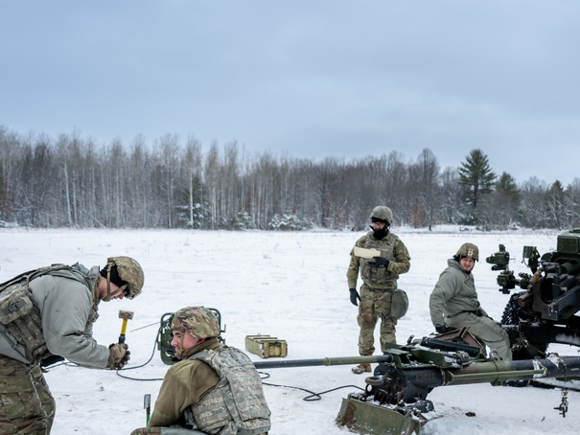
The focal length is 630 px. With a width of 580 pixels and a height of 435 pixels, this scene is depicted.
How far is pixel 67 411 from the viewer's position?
5.85 meters

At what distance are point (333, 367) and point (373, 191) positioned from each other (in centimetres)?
5363

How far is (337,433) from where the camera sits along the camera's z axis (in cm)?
509

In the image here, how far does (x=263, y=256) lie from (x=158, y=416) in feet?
47.7

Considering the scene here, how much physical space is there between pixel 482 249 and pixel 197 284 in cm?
1173

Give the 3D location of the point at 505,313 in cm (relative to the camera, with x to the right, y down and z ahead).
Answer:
(259, 116, 733)

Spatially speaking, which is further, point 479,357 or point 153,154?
point 153,154

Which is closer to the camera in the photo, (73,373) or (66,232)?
(73,373)

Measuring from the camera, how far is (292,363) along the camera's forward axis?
487cm

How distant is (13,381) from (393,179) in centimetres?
6300

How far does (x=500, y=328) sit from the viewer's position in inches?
267

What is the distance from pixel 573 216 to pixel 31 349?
57.6 meters

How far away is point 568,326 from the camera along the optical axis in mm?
7142

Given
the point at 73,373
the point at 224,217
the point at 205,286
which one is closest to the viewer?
the point at 73,373

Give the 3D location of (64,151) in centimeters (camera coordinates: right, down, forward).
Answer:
(-2055, -596, 5942)

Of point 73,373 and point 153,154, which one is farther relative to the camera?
point 153,154

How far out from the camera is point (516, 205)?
171ft

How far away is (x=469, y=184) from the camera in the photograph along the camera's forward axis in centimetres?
5388

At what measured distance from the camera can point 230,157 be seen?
5788 centimetres

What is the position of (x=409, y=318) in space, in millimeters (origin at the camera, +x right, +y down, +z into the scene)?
(2128, 1794, 10941)

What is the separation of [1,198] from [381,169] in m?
39.5

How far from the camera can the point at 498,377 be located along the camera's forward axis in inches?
206

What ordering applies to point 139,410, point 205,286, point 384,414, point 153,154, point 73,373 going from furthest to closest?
point 153,154
point 205,286
point 73,373
point 139,410
point 384,414
